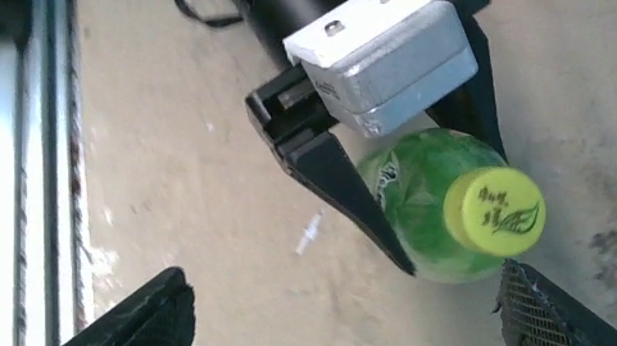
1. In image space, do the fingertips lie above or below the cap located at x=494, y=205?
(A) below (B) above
A
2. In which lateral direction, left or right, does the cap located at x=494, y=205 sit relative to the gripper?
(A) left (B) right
B
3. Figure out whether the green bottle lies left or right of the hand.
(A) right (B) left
A
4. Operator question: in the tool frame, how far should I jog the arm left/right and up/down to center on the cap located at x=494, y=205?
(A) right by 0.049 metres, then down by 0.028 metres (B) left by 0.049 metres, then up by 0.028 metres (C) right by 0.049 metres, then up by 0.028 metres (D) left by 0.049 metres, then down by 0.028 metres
A
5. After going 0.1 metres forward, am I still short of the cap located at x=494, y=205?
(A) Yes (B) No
B
